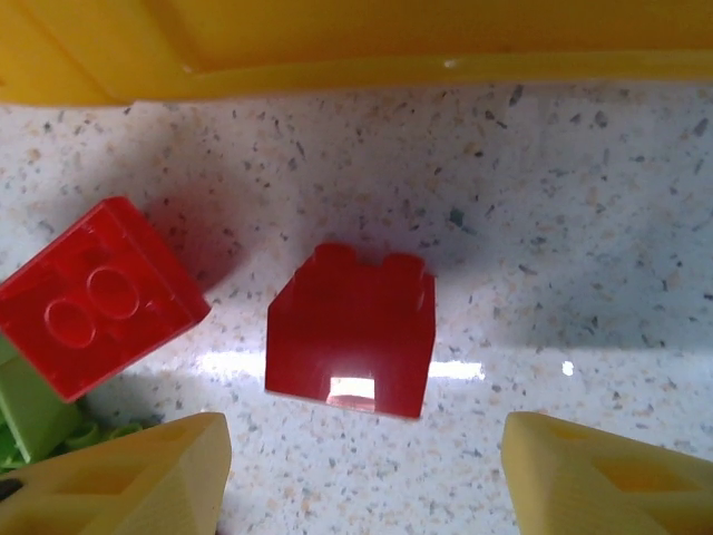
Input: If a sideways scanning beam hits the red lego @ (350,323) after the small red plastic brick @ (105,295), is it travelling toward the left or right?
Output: Right.
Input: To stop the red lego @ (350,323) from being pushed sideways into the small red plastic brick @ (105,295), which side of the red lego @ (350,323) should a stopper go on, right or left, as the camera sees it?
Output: Left.
